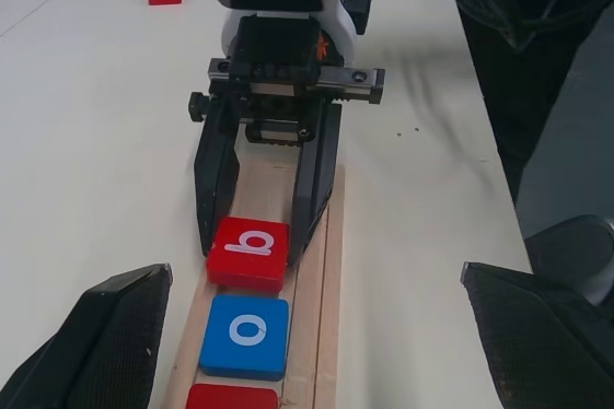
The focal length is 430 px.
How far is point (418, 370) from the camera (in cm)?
16.9
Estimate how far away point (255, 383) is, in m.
0.15
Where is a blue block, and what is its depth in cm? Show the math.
Position in the image: (244, 346)
Edge pixels: (241, 378), (247, 296)
Span in the image = √((247 − 241)² + (378 − 296)²) = 82 px
Real span ≈ 3.2 cm
Depth = focal length × real span ÷ span in the image = 430 × 3.2 ÷ 82 = 16.8 cm
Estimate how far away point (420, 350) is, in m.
0.17
